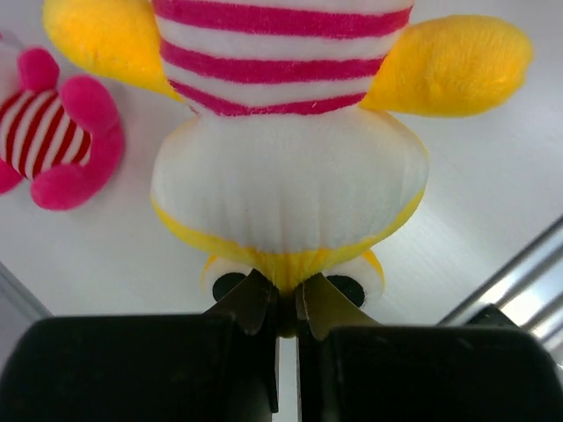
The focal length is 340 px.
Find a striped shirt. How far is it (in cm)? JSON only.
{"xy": [241, 57], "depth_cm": 8.5}
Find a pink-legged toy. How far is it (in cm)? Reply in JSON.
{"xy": [62, 138], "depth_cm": 27.8}
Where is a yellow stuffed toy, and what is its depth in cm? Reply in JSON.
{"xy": [286, 178], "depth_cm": 9.2}
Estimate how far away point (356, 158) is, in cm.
9.5
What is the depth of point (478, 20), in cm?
8.4
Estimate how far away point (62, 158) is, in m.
0.28
